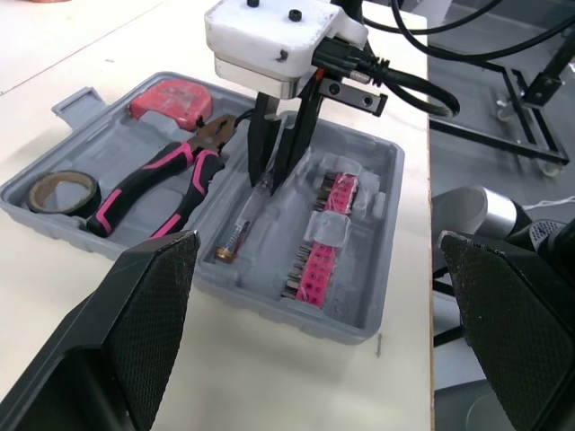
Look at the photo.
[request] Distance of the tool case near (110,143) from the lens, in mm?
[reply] approx. 278 millimetres
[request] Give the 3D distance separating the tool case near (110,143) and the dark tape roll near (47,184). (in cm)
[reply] approx. 6.1 centimetres
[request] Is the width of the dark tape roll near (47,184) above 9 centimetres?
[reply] no
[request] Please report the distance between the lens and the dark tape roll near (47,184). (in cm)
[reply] approx. 23.4 centimetres
